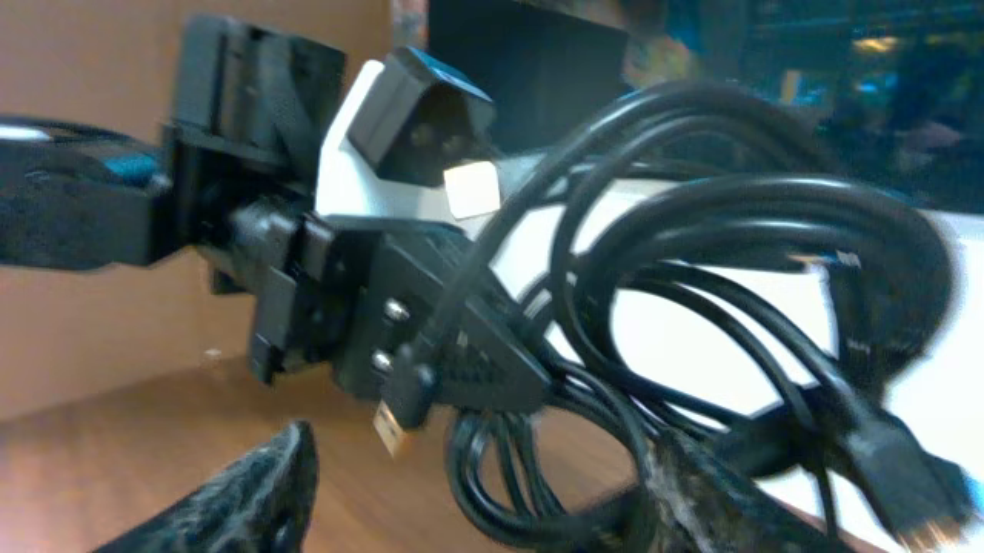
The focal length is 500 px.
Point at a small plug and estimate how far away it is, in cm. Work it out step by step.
Position in the image: (402, 413)
Endpoints: (382, 393), (428, 411)
Size in the image = √((428 - 382)² + (411 - 393)²) = 49 px
Actual size ≈ 1.8 cm
Distance from the camera = focal length × actual size / size in the image = 500 × 1.8 / 49 = 18.4 cm
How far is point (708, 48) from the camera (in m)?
1.572
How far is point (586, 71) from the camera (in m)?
1.547
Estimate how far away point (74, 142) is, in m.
0.237
